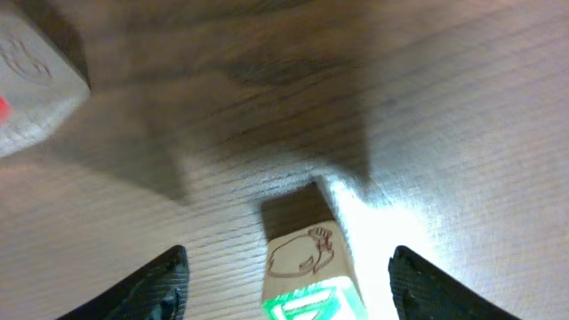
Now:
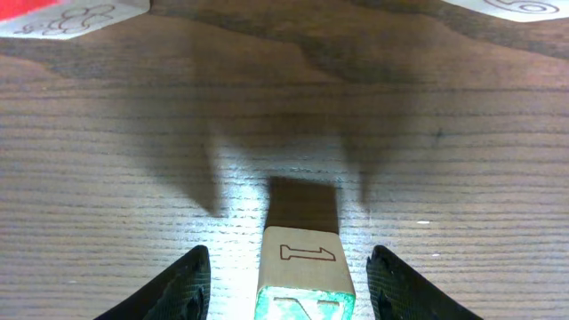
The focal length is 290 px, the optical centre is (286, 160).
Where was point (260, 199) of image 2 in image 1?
[248, 215]
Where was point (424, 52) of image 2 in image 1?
[338, 30]
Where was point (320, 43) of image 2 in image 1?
[238, 61]
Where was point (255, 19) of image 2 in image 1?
[175, 63]
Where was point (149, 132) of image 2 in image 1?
[133, 189]
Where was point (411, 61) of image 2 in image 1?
[330, 44]
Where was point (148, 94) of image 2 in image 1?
[118, 158]
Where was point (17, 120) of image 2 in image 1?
[35, 212]
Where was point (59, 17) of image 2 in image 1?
[11, 131]
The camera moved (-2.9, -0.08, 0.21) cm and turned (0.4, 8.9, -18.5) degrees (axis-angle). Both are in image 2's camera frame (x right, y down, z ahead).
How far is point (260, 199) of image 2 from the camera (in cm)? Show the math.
Match in image 1: (248, 215)
Lens distortion: small
With the camera's turn undone = (248, 215) rotated by (-0.4, -8.9, 18.5) degrees = (185, 196)
Parallax in x = 185 - 260 = -75 px
Pixels from centre = 185 - 286 = -101 px
Depth = (focal length * move right - pixels from centre * move ahead) / parallax = (290 * (-2.9) - (-101) * 0.21) / (-75) = (-841 - (-21.21)) / (-75) = -819.79 / (-75) = 10.9 cm
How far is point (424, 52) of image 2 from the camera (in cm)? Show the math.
Match in image 1: (338, 30)
Lens distortion: small
With the camera's turn undone = (338, 30) rotated by (-0.4, -8.9, 18.5) degrees = (330, 51)
Parallax in x = 330 - 424 = -94 px
Pixels from centre = 330 - 286 = 44 px
Depth = (focal length * move right - pixels from centre * move ahead) / parallax = (290 * (-2.9) - 44 * 0.21) / (-94) = (-841 - 9.24) / (-94) = -850.24 / (-94) = 9.0 cm
